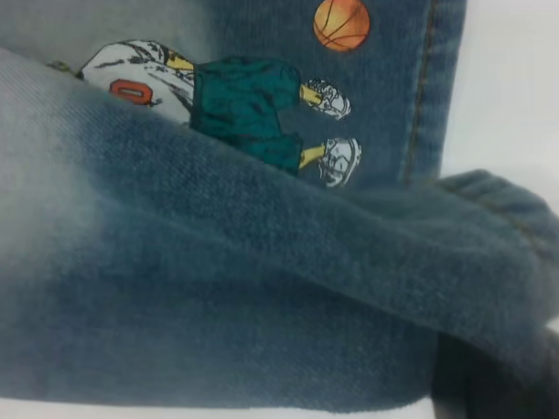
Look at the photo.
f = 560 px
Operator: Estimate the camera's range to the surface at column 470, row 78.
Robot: Somewhere near 28.1 cm.
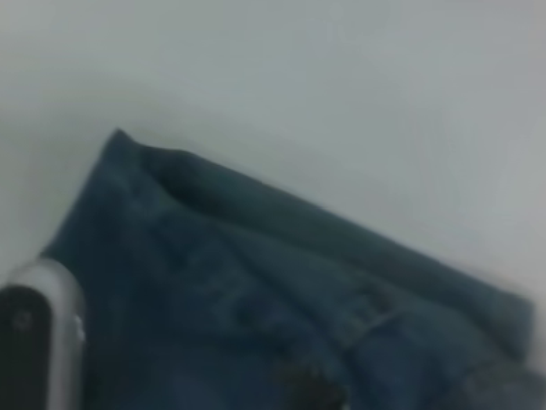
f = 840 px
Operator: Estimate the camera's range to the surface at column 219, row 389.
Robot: Somewhere near 39.0 cm.
